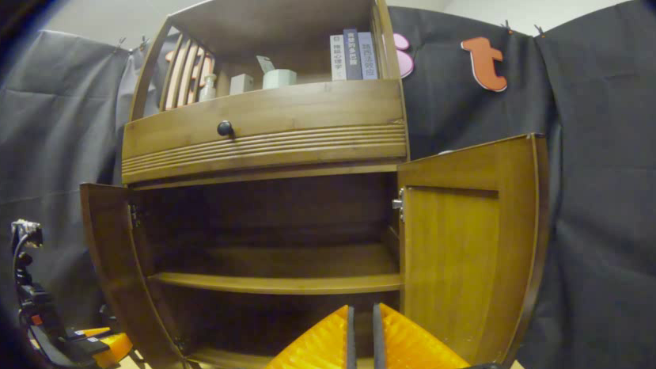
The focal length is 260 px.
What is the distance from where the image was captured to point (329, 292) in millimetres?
394

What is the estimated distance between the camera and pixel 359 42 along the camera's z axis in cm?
58.3

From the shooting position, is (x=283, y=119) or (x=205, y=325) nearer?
(x=283, y=119)

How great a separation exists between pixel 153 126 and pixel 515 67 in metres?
1.170

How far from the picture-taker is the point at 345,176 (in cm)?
73.6

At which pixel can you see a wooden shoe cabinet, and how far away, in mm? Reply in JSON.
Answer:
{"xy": [268, 142], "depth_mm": 374}

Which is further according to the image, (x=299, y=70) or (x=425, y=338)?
(x=299, y=70)

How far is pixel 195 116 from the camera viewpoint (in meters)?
0.390

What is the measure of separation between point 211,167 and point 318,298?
609 mm

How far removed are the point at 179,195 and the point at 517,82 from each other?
121.1 centimetres

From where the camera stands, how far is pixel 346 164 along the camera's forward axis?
37.4 cm

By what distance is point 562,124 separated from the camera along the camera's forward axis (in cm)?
62.4

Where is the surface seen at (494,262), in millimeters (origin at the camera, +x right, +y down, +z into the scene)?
(108, 57, 134)

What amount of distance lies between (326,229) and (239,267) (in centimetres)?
28.8

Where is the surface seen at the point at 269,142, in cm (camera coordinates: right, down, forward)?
(-8.9, -7.3, 37.4)

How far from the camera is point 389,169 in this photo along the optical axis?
0.378 metres

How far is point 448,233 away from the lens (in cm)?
21.9

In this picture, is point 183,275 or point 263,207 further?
point 263,207
